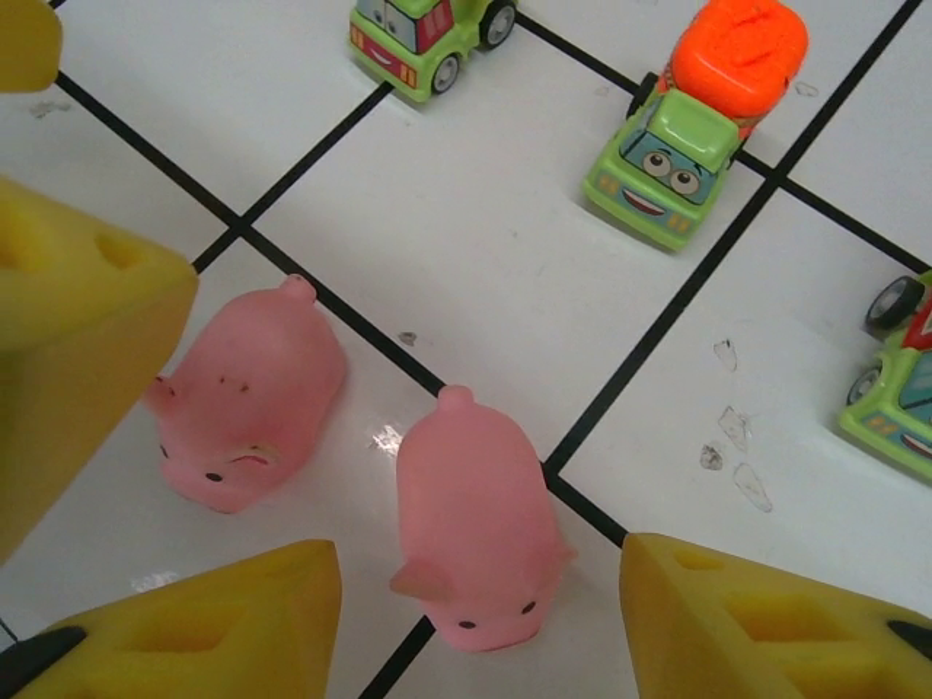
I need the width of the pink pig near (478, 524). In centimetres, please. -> 3.8
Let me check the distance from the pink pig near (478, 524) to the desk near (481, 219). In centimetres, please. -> 8.0
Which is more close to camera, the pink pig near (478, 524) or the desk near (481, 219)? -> pink pig
